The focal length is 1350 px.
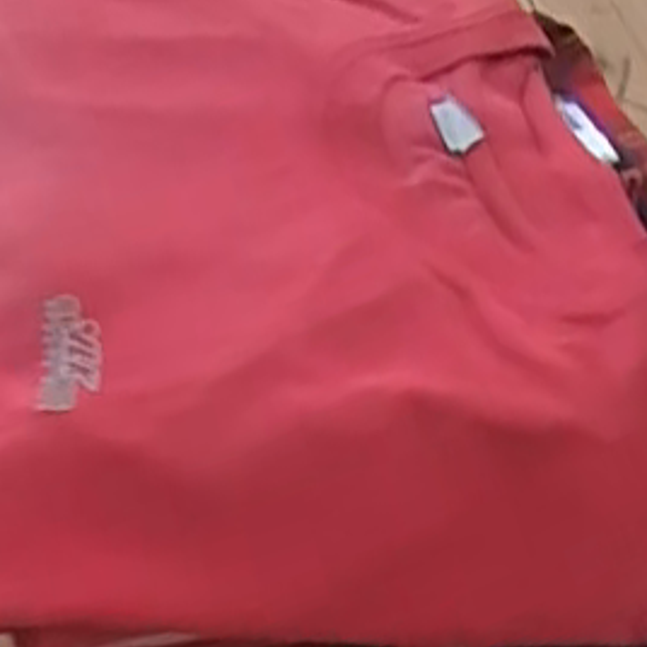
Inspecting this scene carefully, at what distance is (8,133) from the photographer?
46.7 centimetres

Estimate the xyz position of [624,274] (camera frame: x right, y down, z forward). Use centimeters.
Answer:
(9.2, -1.5, 41.5)

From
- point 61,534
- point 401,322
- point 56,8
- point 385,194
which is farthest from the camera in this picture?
point 56,8

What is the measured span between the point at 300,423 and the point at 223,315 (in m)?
0.05

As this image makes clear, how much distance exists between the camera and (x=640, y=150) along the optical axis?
0.51 metres

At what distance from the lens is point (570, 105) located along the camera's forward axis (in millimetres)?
524

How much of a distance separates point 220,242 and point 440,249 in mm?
71

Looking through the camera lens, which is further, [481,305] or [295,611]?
[481,305]

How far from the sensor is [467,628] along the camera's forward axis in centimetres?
37.6

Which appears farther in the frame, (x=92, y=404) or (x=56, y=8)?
(x=56, y=8)

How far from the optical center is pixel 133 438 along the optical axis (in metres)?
0.37

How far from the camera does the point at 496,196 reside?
464 millimetres

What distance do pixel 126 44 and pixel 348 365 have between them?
0.19 m

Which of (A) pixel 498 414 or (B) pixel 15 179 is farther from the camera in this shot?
(B) pixel 15 179

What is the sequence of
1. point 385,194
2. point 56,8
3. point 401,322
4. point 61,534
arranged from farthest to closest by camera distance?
point 56,8
point 385,194
point 401,322
point 61,534

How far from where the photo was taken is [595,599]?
37.3 cm

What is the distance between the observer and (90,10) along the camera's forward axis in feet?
1.72

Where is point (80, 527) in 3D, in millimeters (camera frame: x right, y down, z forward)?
(-63, 53, 354)

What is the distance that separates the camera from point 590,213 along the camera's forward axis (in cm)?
45.4

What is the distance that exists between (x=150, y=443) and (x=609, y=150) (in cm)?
23.0

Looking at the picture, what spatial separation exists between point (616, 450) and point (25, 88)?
9.69 inches

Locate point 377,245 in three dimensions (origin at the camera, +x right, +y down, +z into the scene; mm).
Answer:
(17, -25, 433)

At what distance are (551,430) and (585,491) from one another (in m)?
0.02
